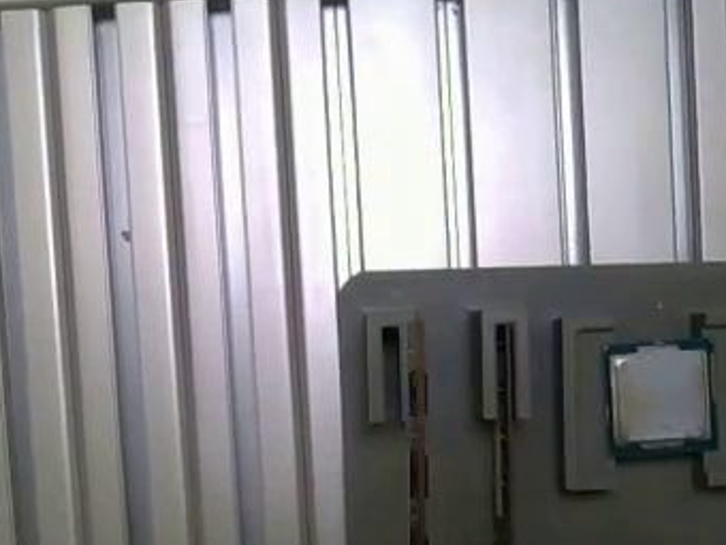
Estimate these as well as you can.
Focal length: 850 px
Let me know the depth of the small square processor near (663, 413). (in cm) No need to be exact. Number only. 27
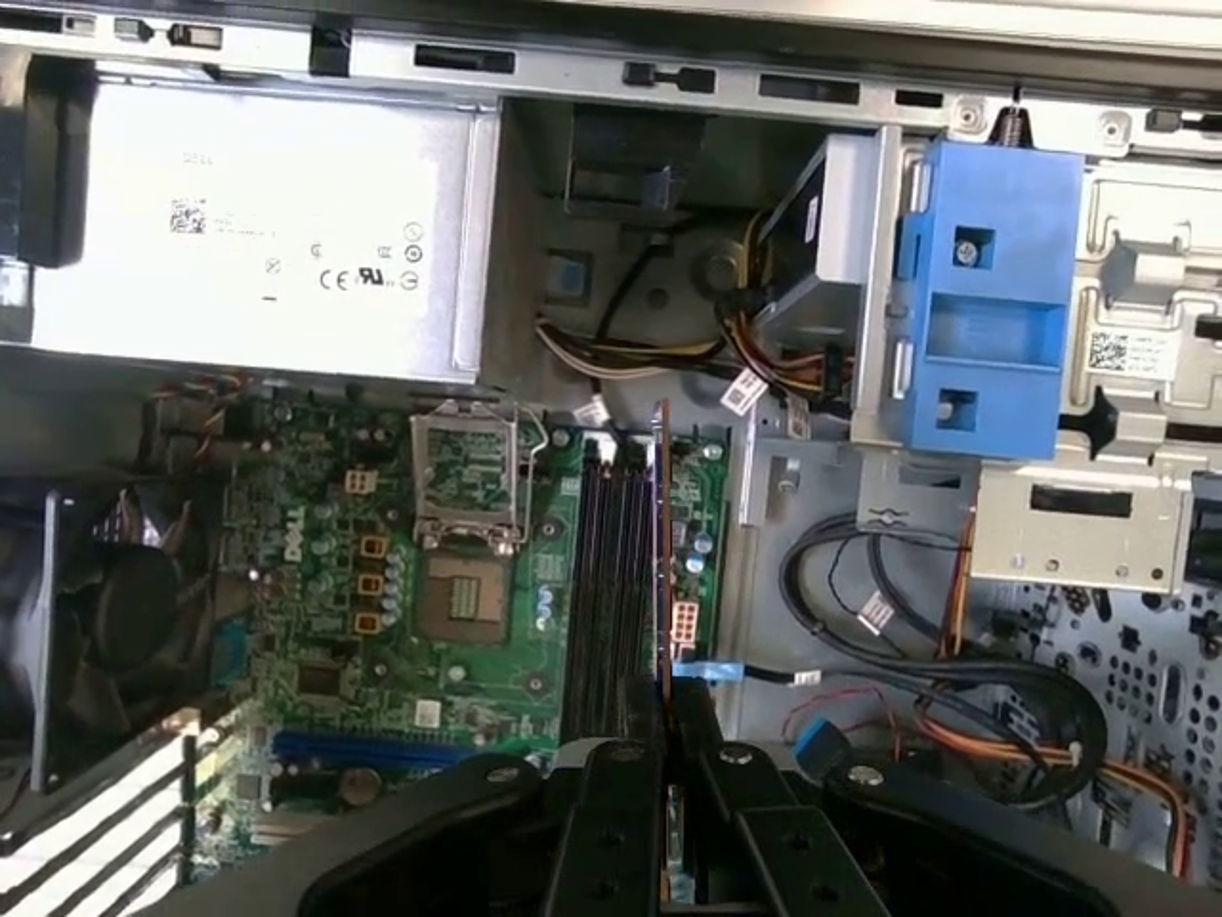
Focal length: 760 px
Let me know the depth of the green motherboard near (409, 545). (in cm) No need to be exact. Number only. 36
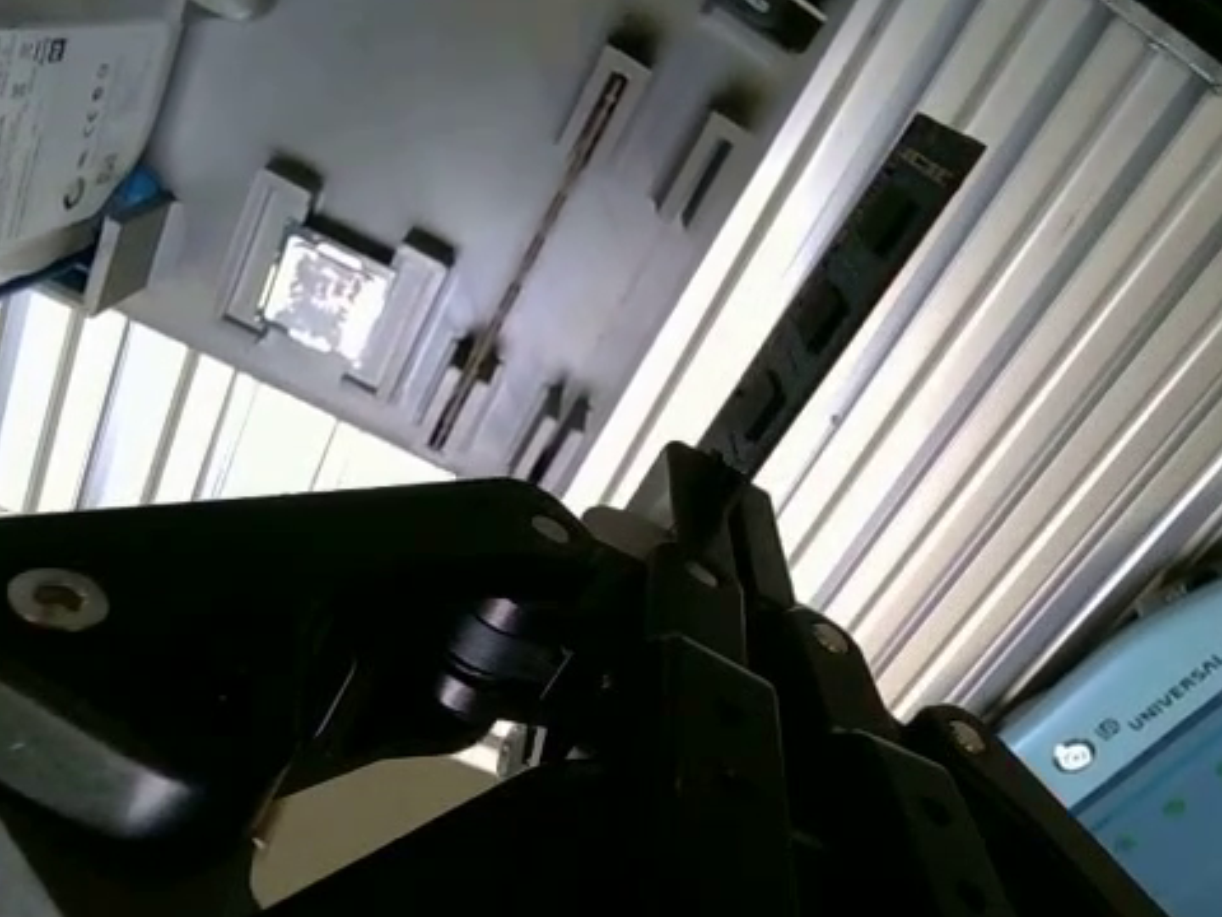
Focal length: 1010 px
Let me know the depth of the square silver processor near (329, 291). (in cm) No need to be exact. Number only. 33
